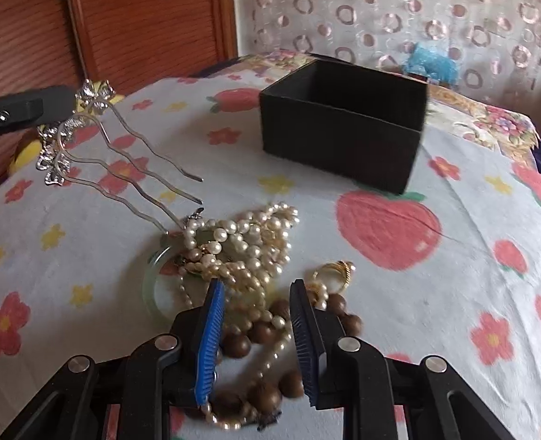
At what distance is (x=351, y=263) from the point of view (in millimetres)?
161

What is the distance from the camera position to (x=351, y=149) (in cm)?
20.6

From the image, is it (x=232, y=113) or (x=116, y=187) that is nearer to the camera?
(x=116, y=187)

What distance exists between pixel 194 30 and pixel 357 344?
133.3 centimetres

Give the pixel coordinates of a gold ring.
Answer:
[339,268]

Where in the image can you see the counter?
(494, 267)

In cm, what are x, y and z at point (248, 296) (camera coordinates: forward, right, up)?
(14.2, -1.1, -3.8)

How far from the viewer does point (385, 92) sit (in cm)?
26.9

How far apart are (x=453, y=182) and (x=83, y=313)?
1.003 ft

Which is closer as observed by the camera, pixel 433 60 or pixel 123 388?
pixel 123 388

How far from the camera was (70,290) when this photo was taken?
0.157 m

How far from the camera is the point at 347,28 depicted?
1.668 m

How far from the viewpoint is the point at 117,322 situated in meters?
0.144

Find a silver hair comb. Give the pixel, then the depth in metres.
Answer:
[55,166], 0.121 metres

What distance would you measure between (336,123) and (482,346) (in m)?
0.178

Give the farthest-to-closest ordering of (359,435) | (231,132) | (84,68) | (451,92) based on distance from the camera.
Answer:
(451,92) → (84,68) → (231,132) → (359,435)

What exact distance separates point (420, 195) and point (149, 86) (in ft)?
1.424

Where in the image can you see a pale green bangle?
[153,281]

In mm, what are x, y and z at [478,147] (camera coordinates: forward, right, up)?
(266, 243, 82)

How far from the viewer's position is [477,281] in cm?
15.3

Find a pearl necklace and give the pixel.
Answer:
[245,239]

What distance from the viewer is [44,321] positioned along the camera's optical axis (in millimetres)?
139
